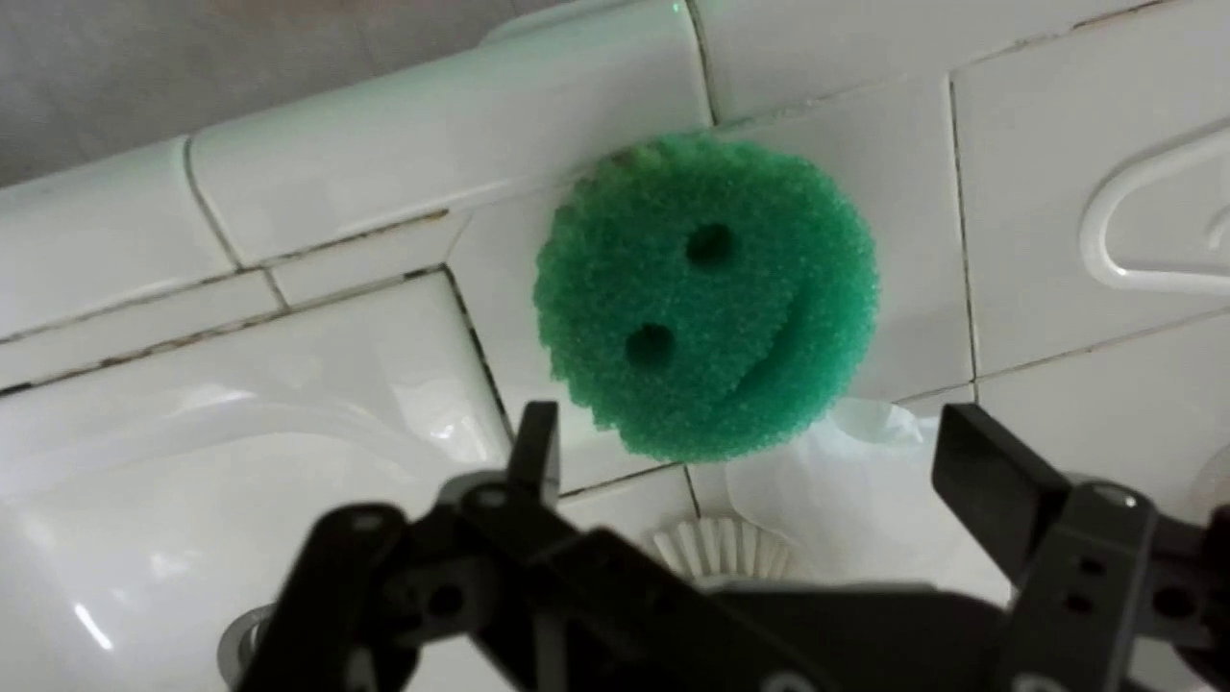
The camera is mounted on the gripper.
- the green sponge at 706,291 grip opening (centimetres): 9.6
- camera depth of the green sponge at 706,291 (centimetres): 19.5
